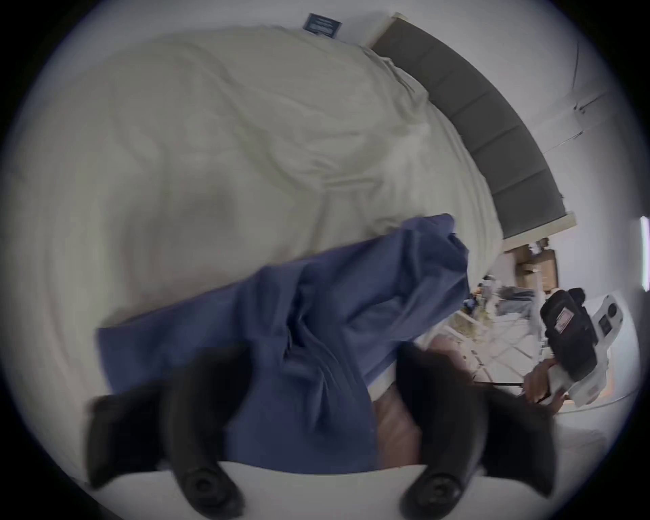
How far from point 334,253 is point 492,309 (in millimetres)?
2177

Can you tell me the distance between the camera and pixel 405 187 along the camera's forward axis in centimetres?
28.6

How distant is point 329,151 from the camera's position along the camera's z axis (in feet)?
0.730

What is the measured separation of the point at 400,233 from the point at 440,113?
2.199 feet

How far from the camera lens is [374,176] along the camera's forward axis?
0.246 meters

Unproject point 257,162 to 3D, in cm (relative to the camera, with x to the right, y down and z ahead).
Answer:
(-7.1, -10.2, 17.5)

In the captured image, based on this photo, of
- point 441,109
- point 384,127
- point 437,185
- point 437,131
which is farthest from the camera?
point 441,109

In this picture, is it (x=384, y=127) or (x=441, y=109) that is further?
(x=441, y=109)

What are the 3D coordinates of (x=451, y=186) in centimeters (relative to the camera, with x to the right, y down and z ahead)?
(30.9, -18.2, 38.1)

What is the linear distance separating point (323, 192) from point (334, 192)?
0.015m

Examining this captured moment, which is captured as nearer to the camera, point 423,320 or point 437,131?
point 423,320

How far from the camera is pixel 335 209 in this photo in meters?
0.208

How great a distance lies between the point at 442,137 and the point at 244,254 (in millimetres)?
635

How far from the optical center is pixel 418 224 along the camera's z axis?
21.3 cm

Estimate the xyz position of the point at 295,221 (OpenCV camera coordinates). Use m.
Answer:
(-0.029, -0.038, 0.181)

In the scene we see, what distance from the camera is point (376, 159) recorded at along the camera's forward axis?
25.1 cm

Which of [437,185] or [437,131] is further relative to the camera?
[437,131]

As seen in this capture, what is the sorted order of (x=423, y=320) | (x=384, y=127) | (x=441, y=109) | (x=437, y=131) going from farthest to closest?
(x=441, y=109) > (x=437, y=131) > (x=384, y=127) > (x=423, y=320)

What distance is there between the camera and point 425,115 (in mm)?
422

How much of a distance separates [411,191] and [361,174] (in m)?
0.116

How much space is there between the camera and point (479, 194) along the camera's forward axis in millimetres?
442

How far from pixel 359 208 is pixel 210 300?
0.188m

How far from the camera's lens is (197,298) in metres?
0.122
